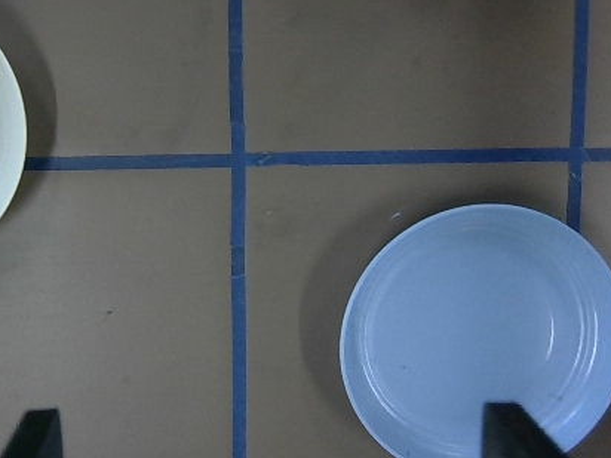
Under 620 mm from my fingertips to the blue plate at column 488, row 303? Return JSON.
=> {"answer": true}
